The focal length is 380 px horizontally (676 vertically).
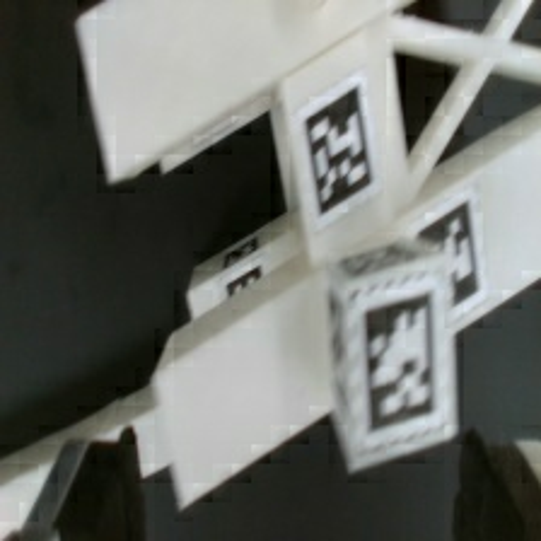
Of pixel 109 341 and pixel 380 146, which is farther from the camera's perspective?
pixel 109 341

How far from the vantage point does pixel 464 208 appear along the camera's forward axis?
137 millimetres

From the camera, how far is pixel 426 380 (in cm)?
10.7

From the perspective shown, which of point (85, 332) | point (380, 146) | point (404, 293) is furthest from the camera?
point (85, 332)

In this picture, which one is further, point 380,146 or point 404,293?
point 380,146

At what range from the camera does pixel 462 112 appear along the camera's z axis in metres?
0.14

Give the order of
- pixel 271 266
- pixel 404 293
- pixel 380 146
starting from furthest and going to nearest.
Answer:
pixel 271 266
pixel 380 146
pixel 404 293

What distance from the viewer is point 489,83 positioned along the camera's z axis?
0.761 ft

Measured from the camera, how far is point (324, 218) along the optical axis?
13.3 centimetres

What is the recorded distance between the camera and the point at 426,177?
0.476 ft

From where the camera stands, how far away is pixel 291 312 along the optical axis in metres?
0.13

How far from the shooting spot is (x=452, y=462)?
0.25 metres

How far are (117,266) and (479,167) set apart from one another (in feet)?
0.63

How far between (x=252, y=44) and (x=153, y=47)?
0.104 feet

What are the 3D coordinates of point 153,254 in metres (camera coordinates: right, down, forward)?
(-0.073, -0.004, 0.230)

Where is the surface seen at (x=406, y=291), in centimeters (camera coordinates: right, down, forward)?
(3.6, 0.4, 10.4)

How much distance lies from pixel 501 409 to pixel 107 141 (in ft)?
0.83

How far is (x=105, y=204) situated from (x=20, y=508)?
4.15 inches

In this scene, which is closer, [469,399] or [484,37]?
[484,37]

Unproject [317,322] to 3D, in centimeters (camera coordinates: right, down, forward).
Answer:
(1.5, 1.1, 13.3)

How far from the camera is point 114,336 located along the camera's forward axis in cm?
23.3

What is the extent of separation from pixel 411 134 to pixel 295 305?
0.13 m

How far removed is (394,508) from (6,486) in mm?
234
